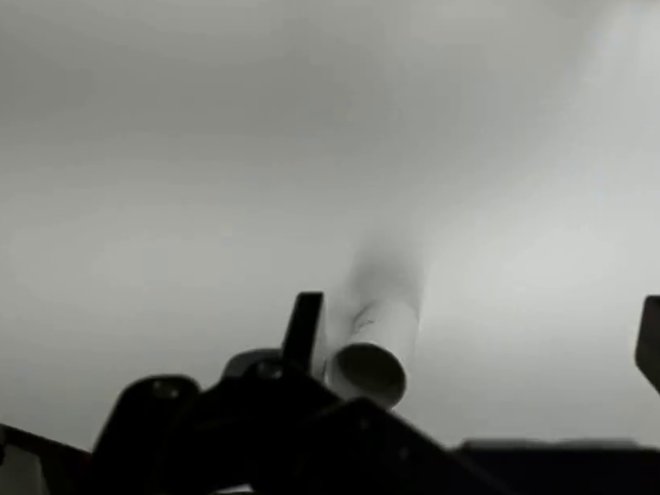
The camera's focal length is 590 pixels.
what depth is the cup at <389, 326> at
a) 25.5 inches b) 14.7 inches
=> a
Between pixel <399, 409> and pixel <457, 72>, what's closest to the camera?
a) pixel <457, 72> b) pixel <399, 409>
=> a
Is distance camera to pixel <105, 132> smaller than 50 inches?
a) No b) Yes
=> b
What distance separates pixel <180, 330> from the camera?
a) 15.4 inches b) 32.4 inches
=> b
